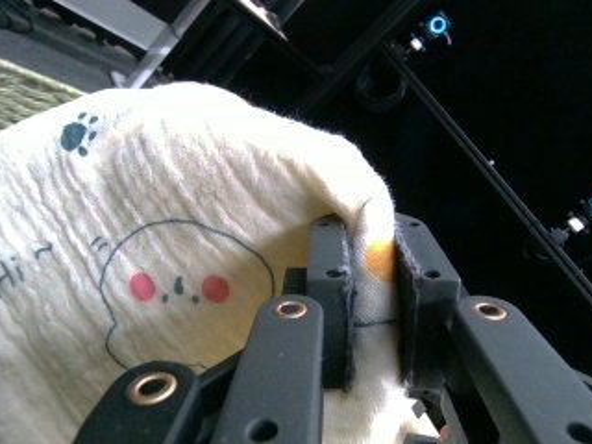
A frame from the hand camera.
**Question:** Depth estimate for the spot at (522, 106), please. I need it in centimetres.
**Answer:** I'd estimate 132.0 cm.

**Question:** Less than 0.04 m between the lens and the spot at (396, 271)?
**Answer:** nope

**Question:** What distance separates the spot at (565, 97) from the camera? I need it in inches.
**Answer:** Its depth is about 48.8 in.

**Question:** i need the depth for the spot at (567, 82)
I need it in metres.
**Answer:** Roughly 1.239 m.

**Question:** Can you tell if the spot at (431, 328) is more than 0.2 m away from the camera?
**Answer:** nope

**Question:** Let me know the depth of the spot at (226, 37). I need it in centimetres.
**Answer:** The depth is 197.6 cm.

